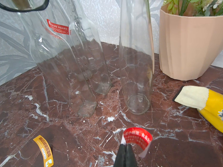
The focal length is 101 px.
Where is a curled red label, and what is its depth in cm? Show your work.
Pixel: (137, 137)
Endpoints: (122, 134), (149, 146)
Span in pixels = sqrt((149 - 122)**2 + (146 - 134)**2) = 30 px
Real span ~ 3.1 cm
Distance from the camera = focal length * real span / span in pixels = 101 * 3.1 / 30 = 10.4 cm
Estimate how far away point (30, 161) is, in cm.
23.9
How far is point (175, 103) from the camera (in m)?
0.297
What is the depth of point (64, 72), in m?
0.202
